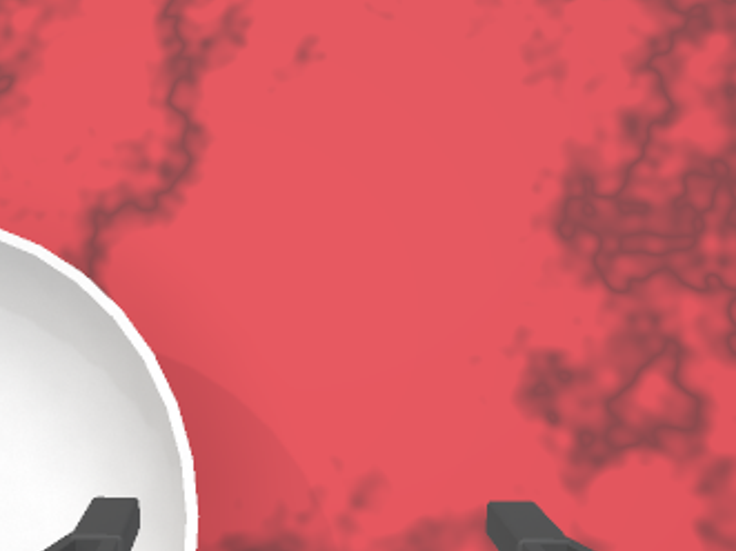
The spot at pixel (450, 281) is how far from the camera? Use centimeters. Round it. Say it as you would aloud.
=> Twenty-six centimetres
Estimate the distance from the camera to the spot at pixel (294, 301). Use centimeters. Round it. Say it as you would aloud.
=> Twenty-six centimetres
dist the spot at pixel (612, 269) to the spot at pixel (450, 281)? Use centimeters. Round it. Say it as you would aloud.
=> Five centimetres
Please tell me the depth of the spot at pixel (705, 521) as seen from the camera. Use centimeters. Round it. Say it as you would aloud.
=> Twenty-five centimetres
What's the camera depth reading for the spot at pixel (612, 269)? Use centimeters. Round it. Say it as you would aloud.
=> Twenty-six centimetres
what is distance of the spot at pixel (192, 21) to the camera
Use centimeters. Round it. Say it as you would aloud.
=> Twenty-eight centimetres
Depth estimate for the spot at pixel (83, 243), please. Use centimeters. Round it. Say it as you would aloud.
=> Twenty-six centimetres
